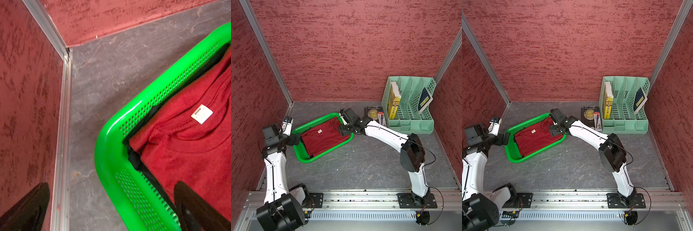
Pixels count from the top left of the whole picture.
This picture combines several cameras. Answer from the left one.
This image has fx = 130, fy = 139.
What's the remaining forward stroke to the white neck label at (x=201, y=114) in cm? Return JSON. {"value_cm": 13.4}
gap between jaw tips and the dark red t-shirt at (x=227, y=159) in cm? Return JSON. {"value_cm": 20.5}
For this frame, decide whether the end effector is aligned with the black t-shirt at (x=135, y=159) to within 5 centimetres. Return JSON. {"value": false}
After going 7 centimetres forward, am I still short of the black t-shirt at (x=135, y=159)? Return JSON. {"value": true}
Along the approach direction, how far is the green basket at (x=107, y=159) past the fingertips in cm? Return JSON. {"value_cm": 8.8}
how far is the white neck label at (x=201, y=114) off the gripper centerline, left or right in cm? Return JSON. Use signs: + is left. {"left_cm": -15.4}
